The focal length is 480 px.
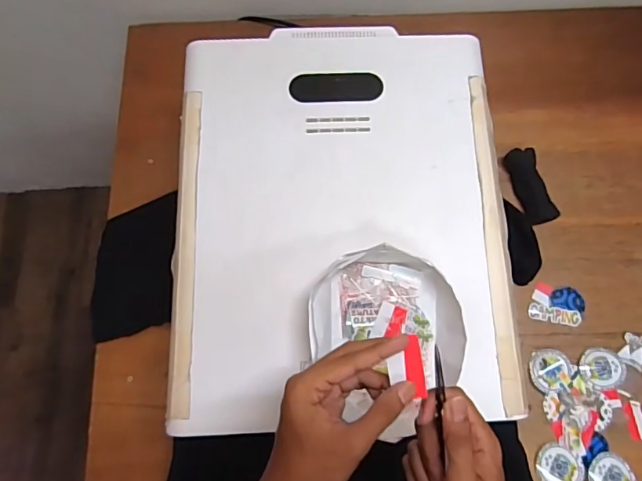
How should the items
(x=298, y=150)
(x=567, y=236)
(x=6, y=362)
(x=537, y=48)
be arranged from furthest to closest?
(x=6, y=362) > (x=537, y=48) > (x=567, y=236) > (x=298, y=150)

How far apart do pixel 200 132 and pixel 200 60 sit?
0.106 meters

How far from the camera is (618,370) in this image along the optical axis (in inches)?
26.51

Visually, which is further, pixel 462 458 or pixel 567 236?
pixel 567 236

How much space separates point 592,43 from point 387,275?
2.128 ft

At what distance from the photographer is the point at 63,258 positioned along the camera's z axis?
159.5 centimetres

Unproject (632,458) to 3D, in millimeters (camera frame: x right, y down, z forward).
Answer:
(435, 305, 644)

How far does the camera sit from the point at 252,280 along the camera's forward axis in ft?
1.859

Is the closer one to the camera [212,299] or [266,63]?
[212,299]

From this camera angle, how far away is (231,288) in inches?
22.30

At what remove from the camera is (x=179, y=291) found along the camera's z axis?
0.577 m

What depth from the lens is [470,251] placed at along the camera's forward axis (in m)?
0.567

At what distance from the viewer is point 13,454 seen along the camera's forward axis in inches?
56.36

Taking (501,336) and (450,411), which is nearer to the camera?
(450,411)

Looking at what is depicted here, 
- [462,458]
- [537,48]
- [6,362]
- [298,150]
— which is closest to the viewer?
[462,458]

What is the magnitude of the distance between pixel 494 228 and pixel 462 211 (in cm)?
4.4

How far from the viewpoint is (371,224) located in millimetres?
586

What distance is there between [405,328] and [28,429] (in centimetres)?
139.9

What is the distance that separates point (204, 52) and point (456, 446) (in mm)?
567

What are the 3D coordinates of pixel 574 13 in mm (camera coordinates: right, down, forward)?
(473, -424, 867)

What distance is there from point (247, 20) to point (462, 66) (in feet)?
1.564

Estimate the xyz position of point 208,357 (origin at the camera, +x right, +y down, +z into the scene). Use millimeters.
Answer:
(-126, 131, 547)

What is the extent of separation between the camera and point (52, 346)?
1.534 meters
